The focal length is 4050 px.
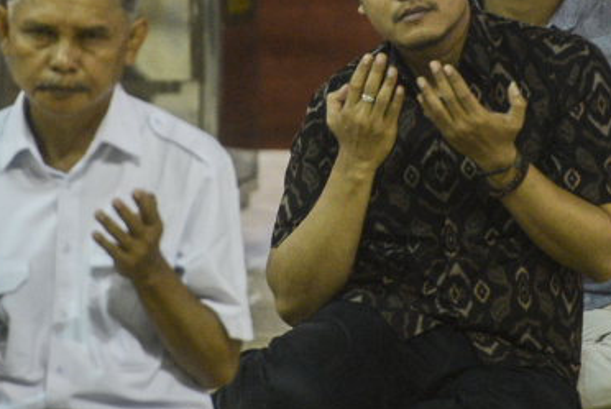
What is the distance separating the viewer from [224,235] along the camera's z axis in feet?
19.7

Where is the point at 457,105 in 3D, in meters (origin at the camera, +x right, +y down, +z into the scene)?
(0.25, -0.16, 6.58)

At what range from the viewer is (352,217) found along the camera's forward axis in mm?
6857

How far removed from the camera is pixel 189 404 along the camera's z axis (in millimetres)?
6136

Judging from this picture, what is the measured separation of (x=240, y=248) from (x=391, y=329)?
114 centimetres

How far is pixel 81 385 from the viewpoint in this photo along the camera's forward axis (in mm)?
6033

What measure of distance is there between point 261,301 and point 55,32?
4.83 m

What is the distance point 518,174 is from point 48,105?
41.1 inches

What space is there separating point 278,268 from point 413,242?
278 millimetres

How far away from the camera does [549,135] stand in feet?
23.3

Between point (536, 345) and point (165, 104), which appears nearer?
point (536, 345)

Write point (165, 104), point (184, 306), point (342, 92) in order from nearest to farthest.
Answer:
point (184, 306), point (342, 92), point (165, 104)

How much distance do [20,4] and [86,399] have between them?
61cm

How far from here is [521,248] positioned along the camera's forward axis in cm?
706

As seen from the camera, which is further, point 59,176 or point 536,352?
point 536,352

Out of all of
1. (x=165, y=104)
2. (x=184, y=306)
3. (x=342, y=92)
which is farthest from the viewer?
(x=165, y=104)

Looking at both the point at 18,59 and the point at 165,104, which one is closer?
the point at 18,59

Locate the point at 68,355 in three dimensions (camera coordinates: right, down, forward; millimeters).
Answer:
(-350, 223, 6003)

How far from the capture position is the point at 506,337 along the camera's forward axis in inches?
282

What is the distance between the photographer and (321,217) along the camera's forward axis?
22.6ft

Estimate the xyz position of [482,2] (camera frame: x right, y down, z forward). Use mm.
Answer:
(366, -419, 8395)

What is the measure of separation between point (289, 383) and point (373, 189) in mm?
434

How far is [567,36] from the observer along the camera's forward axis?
7190mm
